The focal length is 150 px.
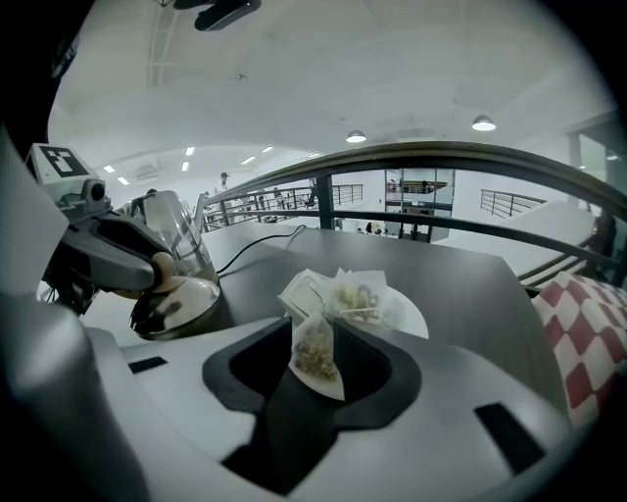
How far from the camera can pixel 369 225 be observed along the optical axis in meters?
6.969

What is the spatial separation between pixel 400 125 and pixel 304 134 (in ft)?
10.965

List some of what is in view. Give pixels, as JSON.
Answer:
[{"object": "checked cloth", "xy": [587, 333]}]

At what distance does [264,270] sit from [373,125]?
584.7 centimetres

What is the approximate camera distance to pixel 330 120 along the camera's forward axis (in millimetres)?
3483

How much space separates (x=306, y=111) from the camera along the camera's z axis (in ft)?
9.723

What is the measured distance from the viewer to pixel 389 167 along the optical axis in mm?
411

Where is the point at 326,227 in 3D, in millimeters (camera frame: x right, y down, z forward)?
(56, -88, 661)

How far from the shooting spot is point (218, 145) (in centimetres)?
259.1

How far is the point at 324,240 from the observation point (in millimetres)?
420

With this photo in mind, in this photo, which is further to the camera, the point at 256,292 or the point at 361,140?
the point at 361,140

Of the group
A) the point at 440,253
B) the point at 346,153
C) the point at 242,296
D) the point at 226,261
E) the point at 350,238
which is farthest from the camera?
the point at 346,153

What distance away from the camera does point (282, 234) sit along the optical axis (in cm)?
52.5

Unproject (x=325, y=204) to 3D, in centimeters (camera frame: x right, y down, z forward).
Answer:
(5.0, -18.7, 62.6)

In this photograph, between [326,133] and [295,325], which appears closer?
[295,325]

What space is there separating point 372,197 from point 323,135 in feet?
12.260

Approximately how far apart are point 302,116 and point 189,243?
174.74 inches

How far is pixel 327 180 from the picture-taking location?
0.583 m
